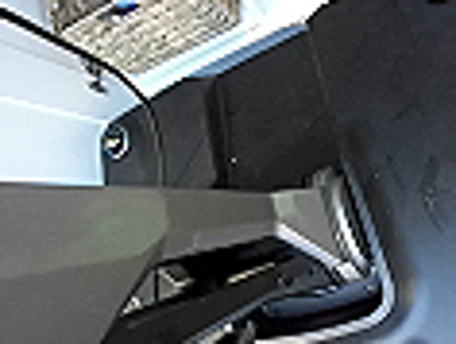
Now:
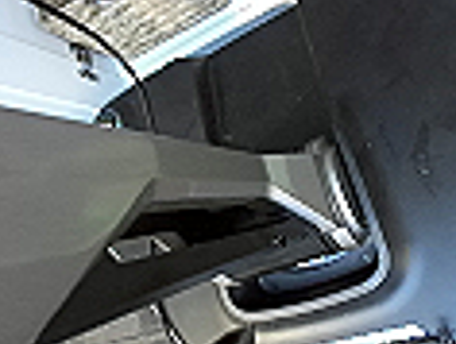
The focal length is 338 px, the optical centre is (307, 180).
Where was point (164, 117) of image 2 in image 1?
[171, 136]
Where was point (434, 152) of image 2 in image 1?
[442, 187]
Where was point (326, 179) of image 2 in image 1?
[334, 214]
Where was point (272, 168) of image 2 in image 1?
[280, 205]
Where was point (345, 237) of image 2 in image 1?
[349, 269]
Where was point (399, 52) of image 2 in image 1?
[410, 83]
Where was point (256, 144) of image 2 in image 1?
[263, 167]
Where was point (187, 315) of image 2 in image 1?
hidden
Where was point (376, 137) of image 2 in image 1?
[384, 167]
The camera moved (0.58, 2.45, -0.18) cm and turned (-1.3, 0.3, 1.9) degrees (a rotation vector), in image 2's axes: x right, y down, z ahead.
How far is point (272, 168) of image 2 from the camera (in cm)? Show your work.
In image 1: (280, 205)
Lens distortion: small
With the camera's turn undone = (280, 205) rotated by (1.3, -0.3, -1.9) degrees = (279, 198)
Parallax in y = 198 − 168 = 30 px
Pixels from centre = 198 − 180 = 18 px
Depth = (focal length × move down − pixels from centre × move ahead) / parallax = (338 × 2.45 − 18 × (-0.18)) / 30 = (828.1 − (-3.24)) / 30 = 831.34 / 30 = 27.7 cm
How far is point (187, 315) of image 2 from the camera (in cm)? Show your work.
In image 1: hidden, so can't triangulate
Estimated depth ≈ 47.1 cm
